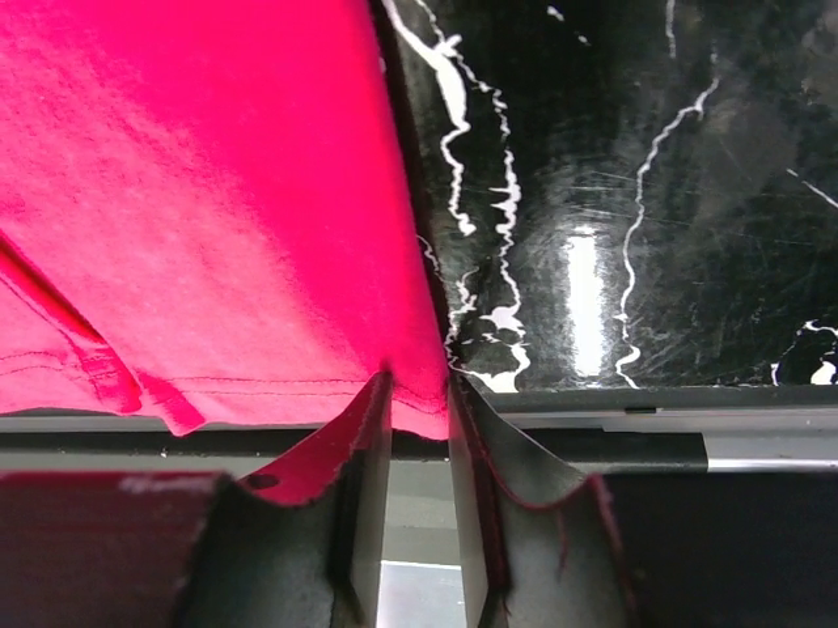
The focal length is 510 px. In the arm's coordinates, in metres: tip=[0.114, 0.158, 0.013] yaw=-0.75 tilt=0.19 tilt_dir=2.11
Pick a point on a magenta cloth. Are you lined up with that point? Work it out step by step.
Magenta cloth: at (211, 258)
Where the gripper would land: (418, 383)
Offset right in the picture ≈ -0.050 m
Offset up in the picture ≈ 0.041 m
Picture right, in the arm's axes = (cos(yaw), sin(yaw)) = (cos(-0.75), sin(-0.75)) = (0.732, -0.682)
Picture up, in the arm's axes = (-sin(yaw), cos(yaw)) = (0.682, 0.732)
Move = offset right × picture right + offset up × picture up = -0.050 × (0.732, -0.682) + 0.041 × (0.682, 0.732) = (-0.009, 0.064) m
Goal = tip + move = (0.114, 0.158) + (-0.009, 0.064) = (0.105, 0.222) m
Length of the move = √((-0.009)² + 0.064²) = 0.065 m
Lined up (within 0.02 m)? 0.065 ≥ 0.02, so no
